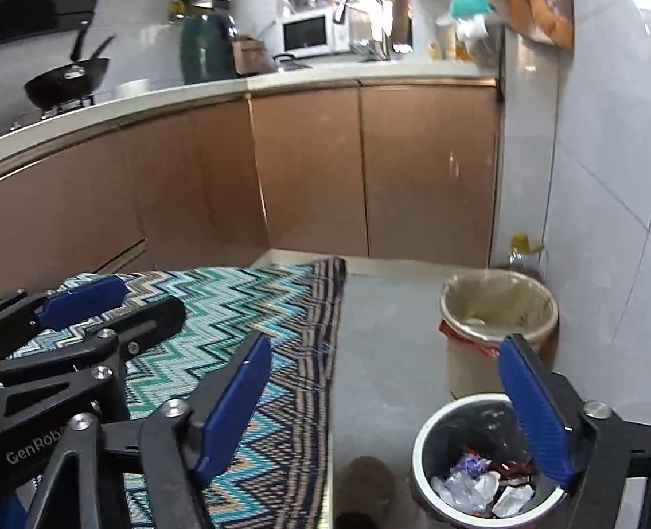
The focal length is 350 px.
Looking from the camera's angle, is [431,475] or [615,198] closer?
[615,198]

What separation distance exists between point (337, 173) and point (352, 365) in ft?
2.150

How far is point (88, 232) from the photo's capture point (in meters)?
0.719

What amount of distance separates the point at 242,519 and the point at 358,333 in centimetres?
89.8

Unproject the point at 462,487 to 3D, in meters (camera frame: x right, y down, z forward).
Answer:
(0.200, 0.363, 0.452)

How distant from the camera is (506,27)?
640 millimetres

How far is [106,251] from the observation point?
778 millimetres

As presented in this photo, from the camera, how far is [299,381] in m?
0.353

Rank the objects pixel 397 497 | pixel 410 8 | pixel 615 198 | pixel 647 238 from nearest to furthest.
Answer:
pixel 647 238
pixel 615 198
pixel 397 497
pixel 410 8

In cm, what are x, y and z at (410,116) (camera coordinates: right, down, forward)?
(25.9, -46.7, 102.1)

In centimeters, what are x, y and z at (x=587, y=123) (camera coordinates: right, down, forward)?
(46.9, -25.8, 47.7)

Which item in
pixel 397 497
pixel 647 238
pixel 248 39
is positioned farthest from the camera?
pixel 248 39

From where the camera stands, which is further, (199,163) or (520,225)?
(199,163)

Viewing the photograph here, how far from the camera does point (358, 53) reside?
142.2cm

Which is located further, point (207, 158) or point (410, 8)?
point (410, 8)

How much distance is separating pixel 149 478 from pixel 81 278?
725mm

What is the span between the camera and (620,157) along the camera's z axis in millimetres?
346

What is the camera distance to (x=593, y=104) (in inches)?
17.15

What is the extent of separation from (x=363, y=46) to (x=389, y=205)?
2.616 ft

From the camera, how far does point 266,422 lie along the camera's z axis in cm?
31.1

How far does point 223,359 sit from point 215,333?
5.4cm

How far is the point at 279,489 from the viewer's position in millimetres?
247

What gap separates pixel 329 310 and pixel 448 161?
0.806 m
